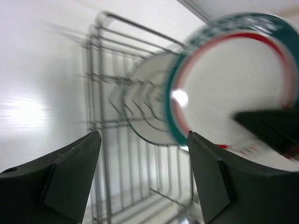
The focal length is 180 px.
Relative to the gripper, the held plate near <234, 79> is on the right.
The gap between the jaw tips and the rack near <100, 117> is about 10.5 inches.
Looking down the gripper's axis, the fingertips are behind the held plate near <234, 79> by 4.6 inches.
